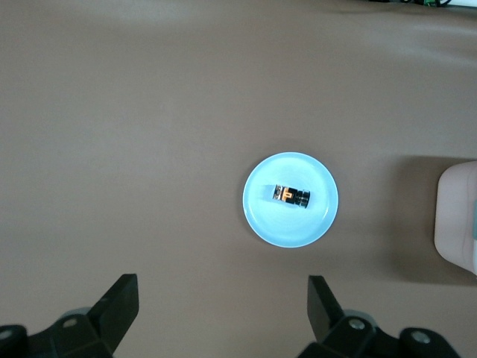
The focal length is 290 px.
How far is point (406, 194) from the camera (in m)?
0.58
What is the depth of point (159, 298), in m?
0.58
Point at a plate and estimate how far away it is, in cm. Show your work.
Location: (268, 224)
Opposite edges: (242, 200), (338, 200)
Size in the image = 338 - 242 = 96 px
Actual size ≈ 18.8 cm
Distance from the camera = focal length × actual size / size in the image = 290 × 18.8 / 96 = 56.8 cm
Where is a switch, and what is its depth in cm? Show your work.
Location: (291, 195)
Opposite edges: (274, 191), (308, 200)
Size in the image = √((308 - 274)² + (200 - 191)²) = 35 px
Actual size ≈ 6.6 cm
Distance from the camera = focal length × actual size / size in the image = 290 × 6.6 / 35 = 54.7 cm
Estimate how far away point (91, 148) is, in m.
0.57
